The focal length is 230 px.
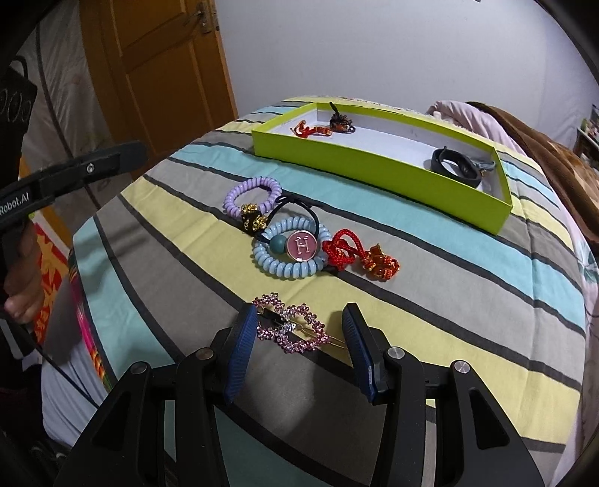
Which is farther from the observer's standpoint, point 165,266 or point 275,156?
point 275,156

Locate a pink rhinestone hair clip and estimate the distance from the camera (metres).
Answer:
[288, 329], 0.120 metres

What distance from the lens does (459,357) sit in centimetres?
9.6

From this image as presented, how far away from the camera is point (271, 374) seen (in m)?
0.106

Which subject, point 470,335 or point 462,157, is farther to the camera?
point 462,157

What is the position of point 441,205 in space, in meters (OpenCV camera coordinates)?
(0.122, -0.039, 0.166)

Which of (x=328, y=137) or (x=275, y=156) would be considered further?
(x=328, y=137)

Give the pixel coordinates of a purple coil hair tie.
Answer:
[258,183]

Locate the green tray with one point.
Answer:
(374, 165)

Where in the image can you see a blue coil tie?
(288, 268)

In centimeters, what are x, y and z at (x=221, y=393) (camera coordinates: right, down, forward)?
(-2.5, 4.7, 6.3)

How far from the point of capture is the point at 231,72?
104.4cm

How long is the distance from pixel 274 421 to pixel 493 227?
211mm

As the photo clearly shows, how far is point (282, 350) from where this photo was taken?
0.115m

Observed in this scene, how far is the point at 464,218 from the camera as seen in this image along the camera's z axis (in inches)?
6.20

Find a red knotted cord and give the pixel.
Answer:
(344,249)

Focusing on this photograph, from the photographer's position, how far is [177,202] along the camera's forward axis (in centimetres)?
22.0

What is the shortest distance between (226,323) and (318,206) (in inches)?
4.59

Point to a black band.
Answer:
(455,166)

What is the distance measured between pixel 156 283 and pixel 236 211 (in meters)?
0.089

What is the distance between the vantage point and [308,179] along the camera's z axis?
0.216 metres

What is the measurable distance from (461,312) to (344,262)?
83 millimetres

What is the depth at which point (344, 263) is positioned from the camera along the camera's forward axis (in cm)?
13.5
